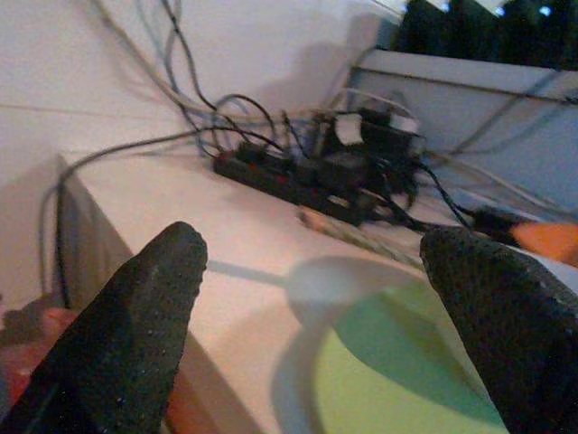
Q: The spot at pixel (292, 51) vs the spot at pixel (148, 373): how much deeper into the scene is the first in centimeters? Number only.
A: 58.3
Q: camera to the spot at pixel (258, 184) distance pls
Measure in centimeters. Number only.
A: 51.8
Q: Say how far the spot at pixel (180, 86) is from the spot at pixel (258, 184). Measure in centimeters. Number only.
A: 19.3
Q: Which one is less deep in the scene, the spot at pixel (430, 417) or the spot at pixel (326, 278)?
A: spot at pixel (430, 417)
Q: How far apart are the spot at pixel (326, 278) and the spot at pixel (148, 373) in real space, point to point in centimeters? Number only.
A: 26.1
